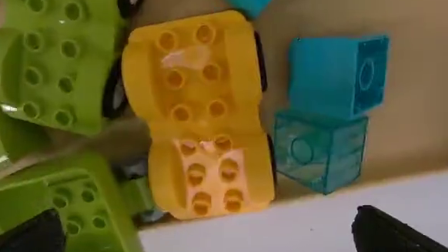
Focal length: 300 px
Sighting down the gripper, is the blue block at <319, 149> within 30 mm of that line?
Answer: Nope
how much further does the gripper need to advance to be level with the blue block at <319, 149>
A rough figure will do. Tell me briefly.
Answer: Roughly 45 mm.
